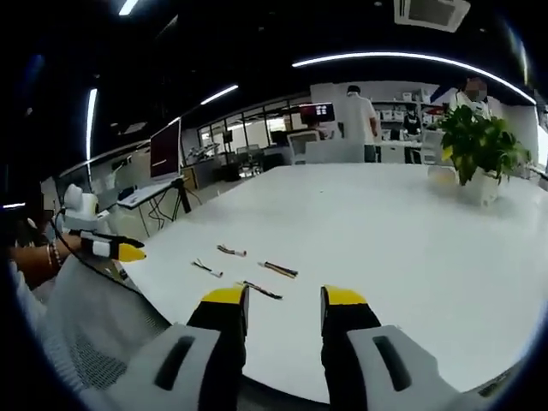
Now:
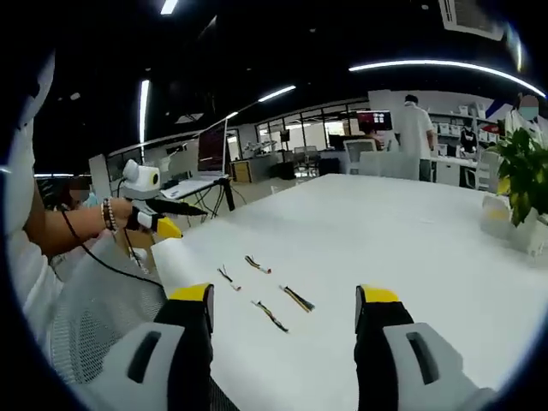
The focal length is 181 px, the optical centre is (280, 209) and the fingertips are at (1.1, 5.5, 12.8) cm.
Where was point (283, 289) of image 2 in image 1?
[263, 265]
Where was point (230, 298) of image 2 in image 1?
[215, 284]
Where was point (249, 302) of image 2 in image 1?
[234, 283]
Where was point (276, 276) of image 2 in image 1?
[252, 257]
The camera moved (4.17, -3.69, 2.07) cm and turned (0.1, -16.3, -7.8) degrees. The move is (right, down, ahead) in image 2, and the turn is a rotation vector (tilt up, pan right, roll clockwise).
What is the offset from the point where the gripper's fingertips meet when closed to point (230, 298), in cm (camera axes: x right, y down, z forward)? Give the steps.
In image 1: (215, 284)
Lens distortion: too large to triangulate
Depth ≈ 29.1 cm
Right of the camera ≈ -9.0 cm
Down from the camera ≈ 16.2 cm
From the fingertips = (right, down, depth) − fingertips = (-9.0, 16.2, 29.1) − (1.1, 5.5, 12.8) = (-10.1, 10.7, 16.3) cm
Between the fingers? no
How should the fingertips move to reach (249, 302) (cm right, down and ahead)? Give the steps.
In image 1: (234, 283)
Lens distortion: small
With the camera's turn undone = (234, 283) rotated by (-0.1, 16.3, 7.8) degrees = (277, 277)
Parallax in x = 277 − 249 = 28 px
Pixels from centre = 277 − 280 = -3 px
Depth = (focal length × move right − pixels from centre × move ahead) / parallax = (181 × 4.17 − (-3) × 2.07) / 28 = (754.77 − (-6.21)) / 28 = 760.98 / 28 = 27.2 cm
Right of the camera ≈ -5.1 cm
Down from the camera ≈ 15.7 cm
From the fingertips = (right, down, depth) − fingertips = (-5.1, 15.7, 27.2) − (1.1, 5.5, 12.8) = (-6.2, 10.2, 14.4) cm
Between the fingers? no
